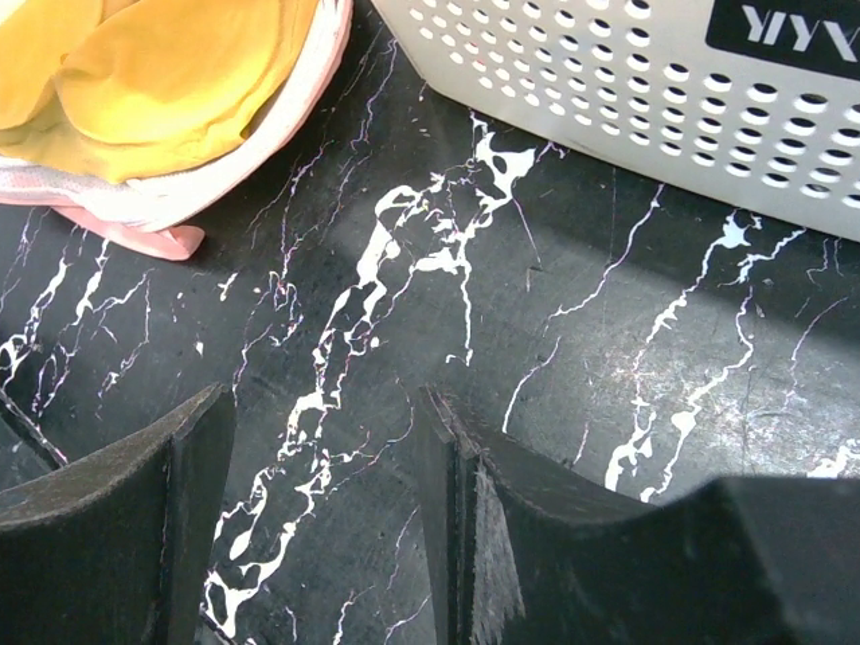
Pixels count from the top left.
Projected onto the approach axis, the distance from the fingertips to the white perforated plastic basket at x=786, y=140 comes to 5.2 cm.
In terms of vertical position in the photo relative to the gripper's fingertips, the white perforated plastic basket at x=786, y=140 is further up.
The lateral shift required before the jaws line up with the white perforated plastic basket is 12.4 cm right.
